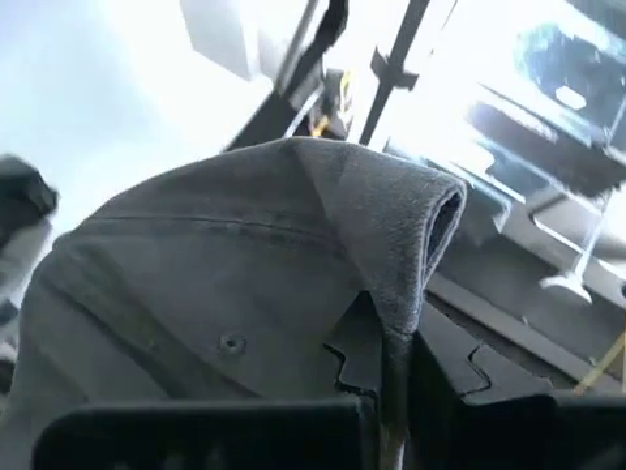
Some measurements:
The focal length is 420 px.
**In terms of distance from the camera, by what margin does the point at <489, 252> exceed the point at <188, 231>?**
roughly 3.44 m

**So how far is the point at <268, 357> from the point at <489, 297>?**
roughly 3.76 m

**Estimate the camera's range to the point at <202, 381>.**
roughly 0.14 m

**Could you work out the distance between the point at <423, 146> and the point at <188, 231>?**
roughly 2.66 m

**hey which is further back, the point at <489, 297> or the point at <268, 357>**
the point at <489, 297>

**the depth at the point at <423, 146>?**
roughly 2.64 m

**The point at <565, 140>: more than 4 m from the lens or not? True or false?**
false

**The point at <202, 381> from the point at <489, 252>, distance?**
roughly 3.81 m

